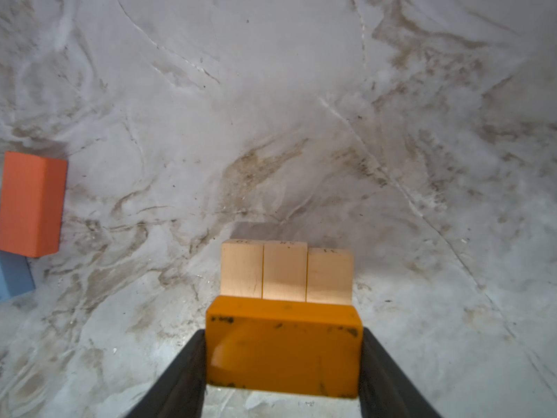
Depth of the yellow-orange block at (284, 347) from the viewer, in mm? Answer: 83 mm
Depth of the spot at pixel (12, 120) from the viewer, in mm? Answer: 166 mm
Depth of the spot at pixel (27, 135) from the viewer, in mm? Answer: 165 mm
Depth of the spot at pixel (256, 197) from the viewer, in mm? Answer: 146 mm
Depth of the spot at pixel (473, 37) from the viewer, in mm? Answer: 127 mm
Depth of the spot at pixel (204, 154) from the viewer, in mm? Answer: 149 mm
